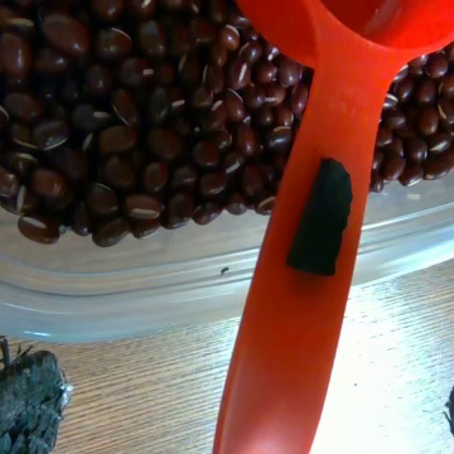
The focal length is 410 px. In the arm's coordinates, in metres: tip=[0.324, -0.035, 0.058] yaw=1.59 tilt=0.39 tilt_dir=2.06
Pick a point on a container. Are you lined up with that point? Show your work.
Container: pixel (172, 270)
Spot straight below the gripper: (201, 275)
Error right in the picture ≈ -0.011 m
Error up in the picture ≈ 0.003 m
Picture right, in the arm's axes = (cos(yaw), sin(yaw)) = (cos(1.59), sin(1.59)) = (-0.019, 1.000)
Picture up, in the arm's axes = (-sin(yaw), cos(yaw)) = (-1.000, -0.019)
Move = error right × picture right + error up × picture up = -0.011 × (-0.019, 1.000) + 0.003 × (-1.000, -0.019) = (-0.003, -0.011) m
Goal = tip + move = (0.324, -0.035) + (-0.003, -0.011) = (0.321, -0.046) m
Distance to move = √((-0.003)² + (-0.011)²) = 0.011 m
Lined up (within 0.02 m)? 0.011 < 0.02, so yes
